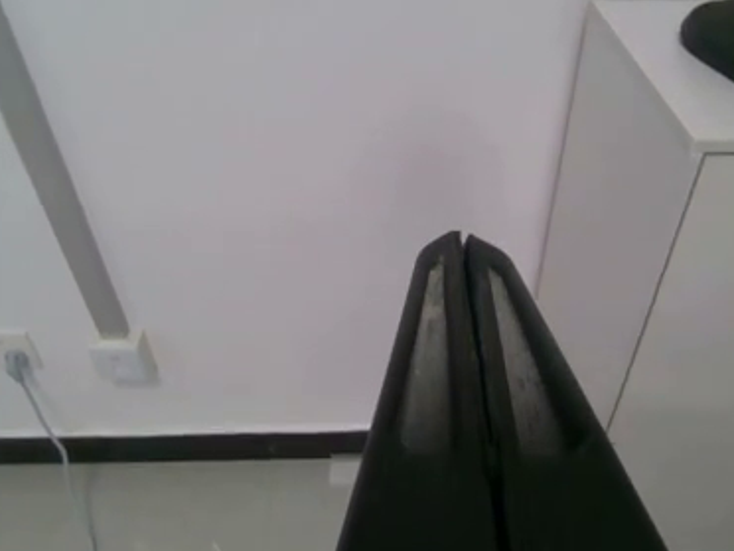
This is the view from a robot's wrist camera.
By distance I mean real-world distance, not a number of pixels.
From pixel column 20, row 463, how far is pixel column 504, row 208? Roughly is fine.
Answer: It comes to 950mm.
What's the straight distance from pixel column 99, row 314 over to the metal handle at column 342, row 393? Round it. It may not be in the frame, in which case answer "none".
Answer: none
Distance of pixel column 30, row 281 relative to the white cabinet at column 709, row 277? Roughly is fine. It may not be in the frame, in which case answer "none".
Answer: Just about 847mm.
